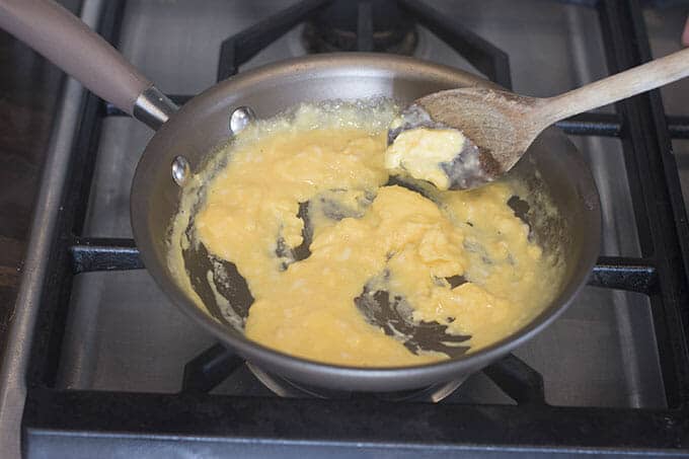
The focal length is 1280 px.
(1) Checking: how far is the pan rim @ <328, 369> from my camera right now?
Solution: 67.3 centimetres
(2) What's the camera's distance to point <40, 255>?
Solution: 81.7 centimetres
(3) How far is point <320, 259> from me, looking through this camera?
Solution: 80.4 centimetres
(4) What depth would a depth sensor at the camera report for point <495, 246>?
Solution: 82.0 centimetres
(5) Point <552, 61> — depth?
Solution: 100.7 centimetres
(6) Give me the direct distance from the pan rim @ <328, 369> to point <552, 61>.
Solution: 42.8 centimetres
